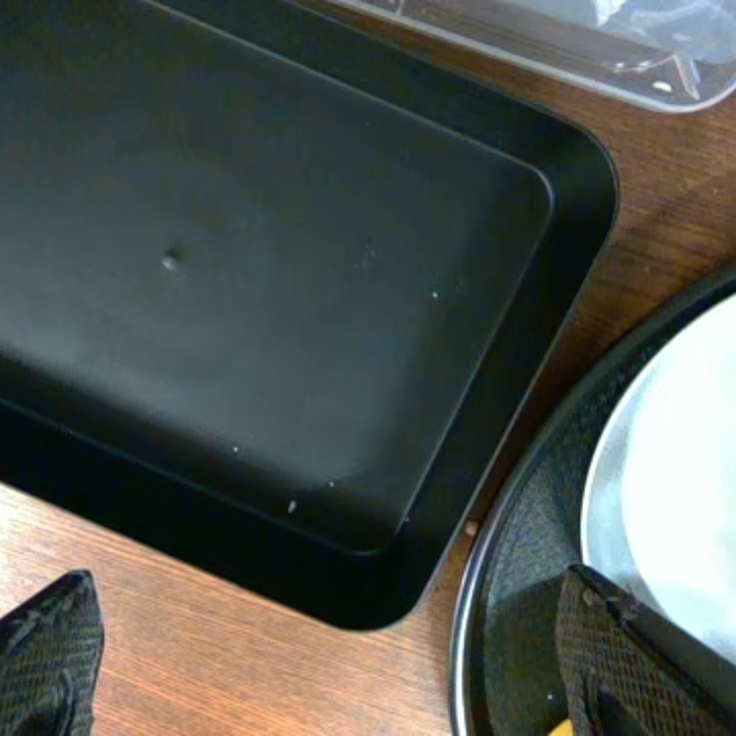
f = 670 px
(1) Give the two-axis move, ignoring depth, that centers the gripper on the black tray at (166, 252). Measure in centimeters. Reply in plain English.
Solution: Getting the TCP in line with the black tray at (166, 252) takes 6.5 centimeters left and 0.0 centimeters up.
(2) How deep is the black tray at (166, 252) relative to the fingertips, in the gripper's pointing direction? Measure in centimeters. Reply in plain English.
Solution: Along the tool axis, the black tray at (166, 252) sits beyond the tool tip by 17.9 centimeters.
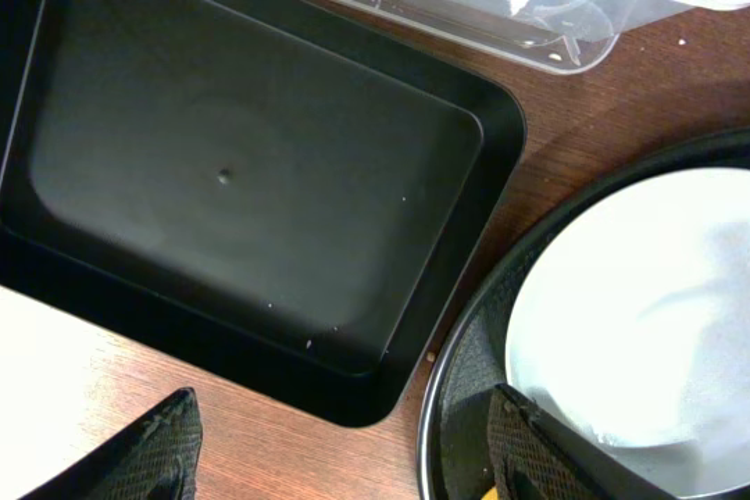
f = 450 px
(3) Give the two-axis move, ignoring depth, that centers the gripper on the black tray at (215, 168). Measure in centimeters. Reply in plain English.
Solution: Getting the TCP in line with the black tray at (215, 168) takes 7.5 centimeters left and 0.2 centimeters up.
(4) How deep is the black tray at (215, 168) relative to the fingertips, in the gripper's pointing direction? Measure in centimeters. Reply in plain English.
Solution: Along the tool axis, the black tray at (215, 168) sits beyond the tool tip by 17.9 centimeters.
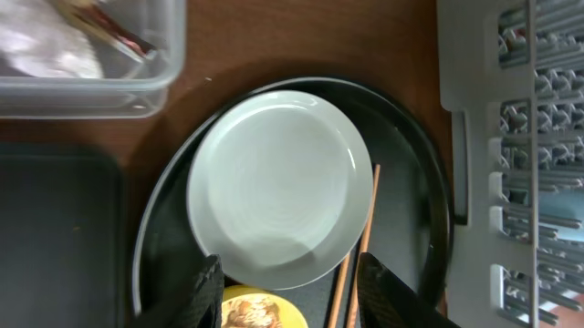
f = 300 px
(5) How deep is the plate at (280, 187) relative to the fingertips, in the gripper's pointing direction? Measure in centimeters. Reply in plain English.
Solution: Along the tool axis, the plate at (280, 187) sits beyond the tool tip by 18.5 centimeters.
